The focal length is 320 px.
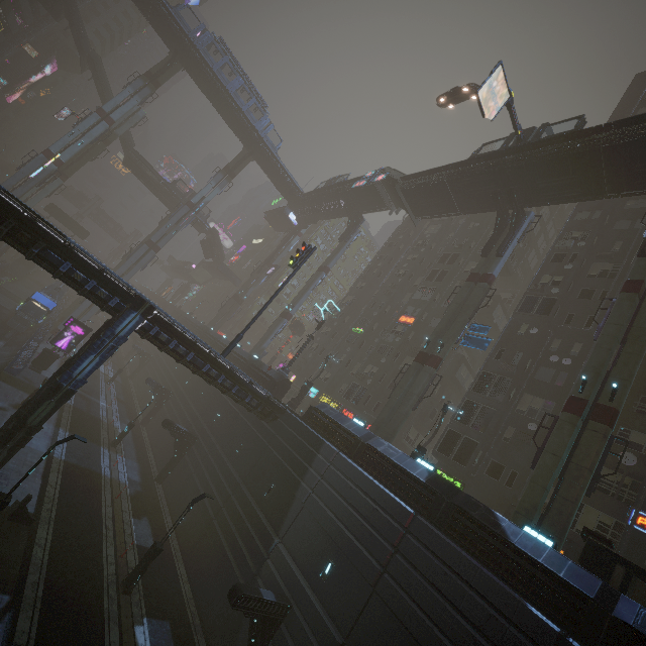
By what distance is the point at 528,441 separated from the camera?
24.0 m

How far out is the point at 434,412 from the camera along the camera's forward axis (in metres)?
35.1

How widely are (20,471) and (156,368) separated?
104 ft

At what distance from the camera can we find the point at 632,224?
1207 inches

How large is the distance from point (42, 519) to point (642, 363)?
128ft

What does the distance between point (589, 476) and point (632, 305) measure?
1092 cm

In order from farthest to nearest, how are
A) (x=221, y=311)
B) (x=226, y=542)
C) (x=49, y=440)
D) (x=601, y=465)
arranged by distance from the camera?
(x=221, y=311) → (x=49, y=440) → (x=226, y=542) → (x=601, y=465)

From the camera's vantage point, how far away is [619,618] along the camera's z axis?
34.0 feet

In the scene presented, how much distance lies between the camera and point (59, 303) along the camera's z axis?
64.7 m

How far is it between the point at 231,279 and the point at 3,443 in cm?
5691

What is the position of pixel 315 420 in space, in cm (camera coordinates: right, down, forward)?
(-55, 711, 2356)

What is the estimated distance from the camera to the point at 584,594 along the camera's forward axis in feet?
36.1

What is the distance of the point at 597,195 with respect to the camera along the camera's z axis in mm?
24438

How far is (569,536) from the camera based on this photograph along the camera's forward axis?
64.8 ft

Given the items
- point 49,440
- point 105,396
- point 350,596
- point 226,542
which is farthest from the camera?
point 105,396

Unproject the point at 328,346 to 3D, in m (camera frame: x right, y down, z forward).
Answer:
(0.79, 3.39, 46.09)

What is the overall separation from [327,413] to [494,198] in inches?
945

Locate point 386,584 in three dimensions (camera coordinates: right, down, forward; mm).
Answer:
(2734, 11353, 14000)

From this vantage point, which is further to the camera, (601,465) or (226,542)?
(226,542)

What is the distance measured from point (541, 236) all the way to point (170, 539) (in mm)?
54609

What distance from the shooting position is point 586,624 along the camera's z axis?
1051 centimetres

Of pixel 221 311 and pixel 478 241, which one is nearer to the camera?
pixel 478 241
